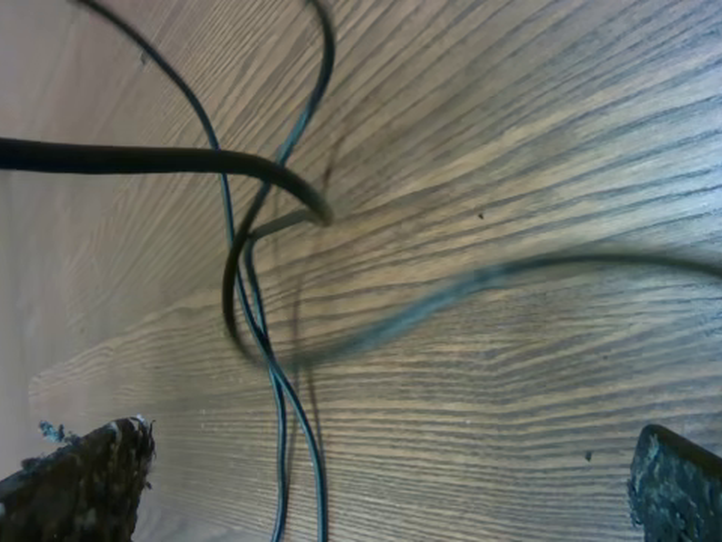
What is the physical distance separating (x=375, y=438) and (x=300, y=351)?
0.066 m

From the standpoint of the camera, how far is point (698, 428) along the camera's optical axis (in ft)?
0.415

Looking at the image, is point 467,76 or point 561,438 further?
point 467,76

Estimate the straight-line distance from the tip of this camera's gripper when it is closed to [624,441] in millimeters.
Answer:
88

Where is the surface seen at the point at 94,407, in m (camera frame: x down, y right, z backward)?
(0.155, -0.302, -0.577)

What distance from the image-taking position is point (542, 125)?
0.158 meters

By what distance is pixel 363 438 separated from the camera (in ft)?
0.756

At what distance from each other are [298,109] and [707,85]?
0.189 m

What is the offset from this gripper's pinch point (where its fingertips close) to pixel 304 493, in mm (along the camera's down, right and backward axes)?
(86, -37, -174)

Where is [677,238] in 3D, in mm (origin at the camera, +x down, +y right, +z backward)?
(-9, 88, -129)

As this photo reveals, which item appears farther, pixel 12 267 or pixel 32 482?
pixel 12 267

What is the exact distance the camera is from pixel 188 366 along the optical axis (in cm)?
37.4

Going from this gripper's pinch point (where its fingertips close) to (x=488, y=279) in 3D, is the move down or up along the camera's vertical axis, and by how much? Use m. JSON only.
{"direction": "up", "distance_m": 0.031}

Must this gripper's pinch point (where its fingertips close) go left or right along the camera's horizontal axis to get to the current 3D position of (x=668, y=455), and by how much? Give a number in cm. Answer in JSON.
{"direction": "right", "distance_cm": 4.5}

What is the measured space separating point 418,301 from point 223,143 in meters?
0.192

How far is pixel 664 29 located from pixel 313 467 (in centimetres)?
24.3

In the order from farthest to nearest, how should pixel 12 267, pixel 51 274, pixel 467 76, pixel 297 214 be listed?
pixel 12 267, pixel 51 274, pixel 297 214, pixel 467 76

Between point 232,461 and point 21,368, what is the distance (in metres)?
0.760

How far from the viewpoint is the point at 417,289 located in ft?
0.661

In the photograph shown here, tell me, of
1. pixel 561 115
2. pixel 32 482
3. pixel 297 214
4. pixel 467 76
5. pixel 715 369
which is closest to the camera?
pixel 32 482

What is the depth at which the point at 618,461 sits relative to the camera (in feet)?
0.469

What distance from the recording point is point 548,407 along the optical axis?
16.0cm

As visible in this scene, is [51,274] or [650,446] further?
[51,274]

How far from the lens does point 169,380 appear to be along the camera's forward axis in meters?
0.405

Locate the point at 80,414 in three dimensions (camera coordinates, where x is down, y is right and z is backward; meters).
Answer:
(0.177, -0.344, -0.625)

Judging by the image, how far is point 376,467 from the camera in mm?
224

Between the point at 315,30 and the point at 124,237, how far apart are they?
31.6 cm
